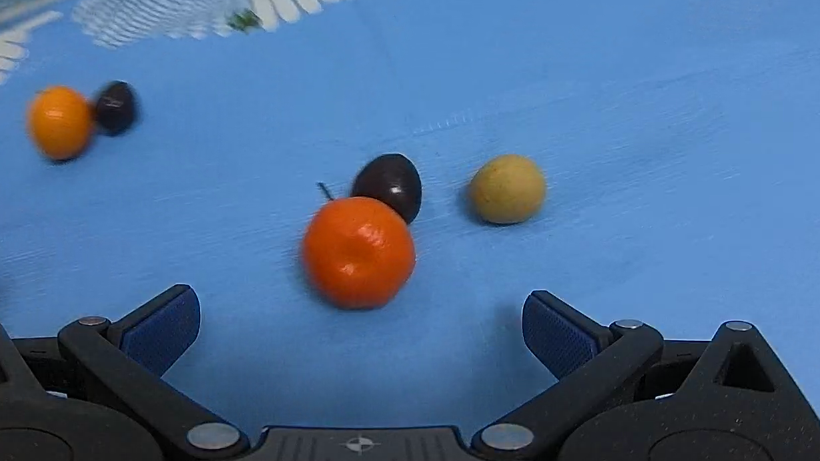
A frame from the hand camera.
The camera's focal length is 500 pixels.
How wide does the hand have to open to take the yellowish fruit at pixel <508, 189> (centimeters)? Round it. It's about 3 centimeters across.
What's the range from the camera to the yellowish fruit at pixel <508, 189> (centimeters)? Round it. 18 centimeters, roughly.
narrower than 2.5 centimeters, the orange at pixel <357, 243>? No.
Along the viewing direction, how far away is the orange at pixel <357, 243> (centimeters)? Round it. Somewhere near 16 centimeters.
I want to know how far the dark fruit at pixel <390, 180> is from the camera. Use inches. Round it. 7 inches, roughly.
